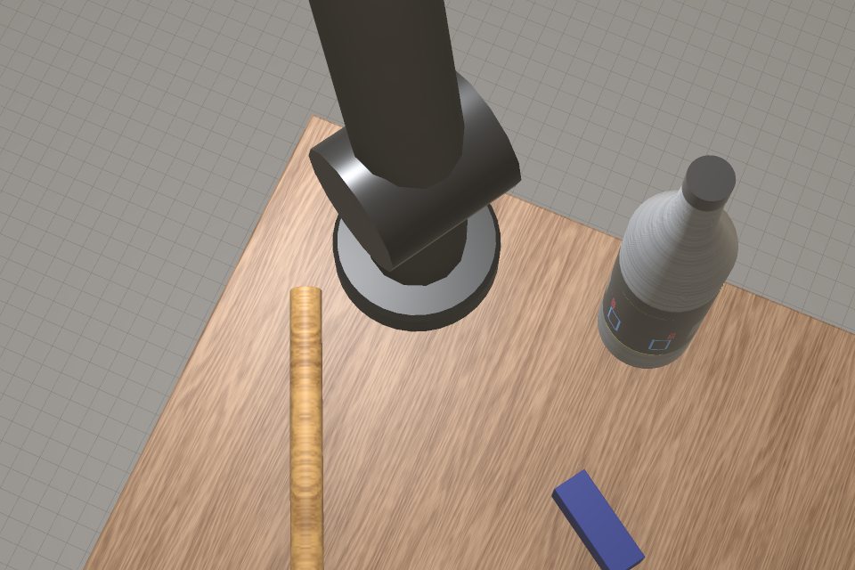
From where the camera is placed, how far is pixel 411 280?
1.189 metres

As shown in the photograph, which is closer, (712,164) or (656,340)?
(712,164)

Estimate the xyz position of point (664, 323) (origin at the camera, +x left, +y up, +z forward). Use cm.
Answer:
(-16.7, -2.7, 109.9)

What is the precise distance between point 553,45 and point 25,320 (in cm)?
76.6

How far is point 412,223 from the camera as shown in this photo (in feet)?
3.384

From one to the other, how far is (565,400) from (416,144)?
0.312 meters

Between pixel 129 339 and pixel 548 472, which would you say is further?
pixel 129 339

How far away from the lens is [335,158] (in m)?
1.027

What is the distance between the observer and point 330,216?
1.254 meters

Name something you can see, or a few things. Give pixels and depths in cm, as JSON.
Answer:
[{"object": "block", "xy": [597, 524], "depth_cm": 114.6}]

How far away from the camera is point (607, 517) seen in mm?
1148

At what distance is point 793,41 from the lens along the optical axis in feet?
6.749

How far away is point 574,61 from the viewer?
2049 mm

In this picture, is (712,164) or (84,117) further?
(84,117)

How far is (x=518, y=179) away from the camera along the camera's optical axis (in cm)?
106.8

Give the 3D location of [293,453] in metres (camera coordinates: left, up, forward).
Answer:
(0.101, -0.127, 1.173)

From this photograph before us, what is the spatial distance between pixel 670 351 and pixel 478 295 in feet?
0.498

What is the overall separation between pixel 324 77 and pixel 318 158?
1013 mm
